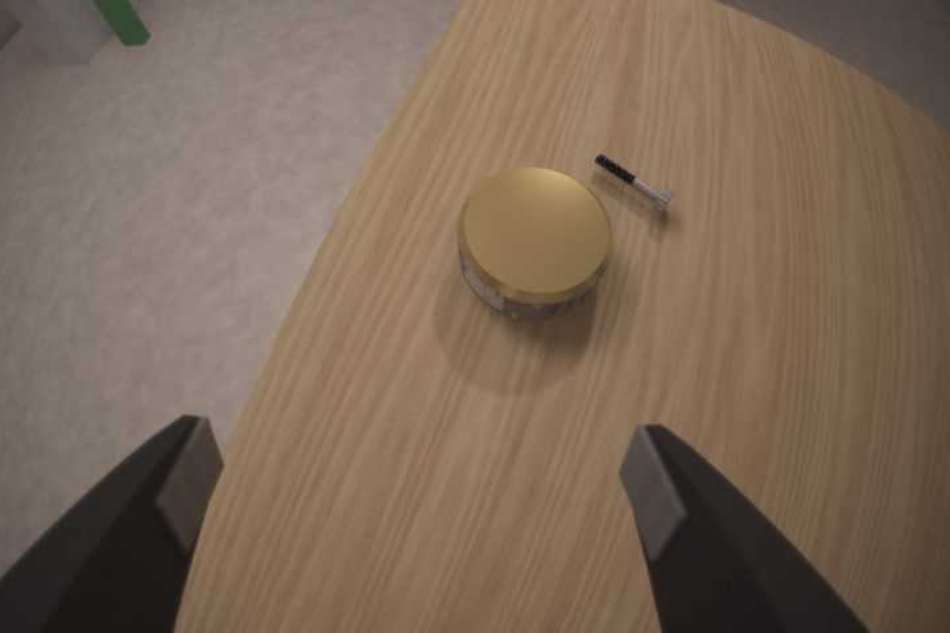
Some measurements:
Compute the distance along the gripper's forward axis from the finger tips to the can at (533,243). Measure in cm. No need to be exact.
16 cm
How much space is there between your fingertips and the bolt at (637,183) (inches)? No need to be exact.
10 in
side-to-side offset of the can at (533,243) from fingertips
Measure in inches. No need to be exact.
2 in to the right
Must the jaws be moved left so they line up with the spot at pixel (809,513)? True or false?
false
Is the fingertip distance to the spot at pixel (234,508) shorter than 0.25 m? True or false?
true
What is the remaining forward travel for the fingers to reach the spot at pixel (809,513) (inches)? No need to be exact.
2 in
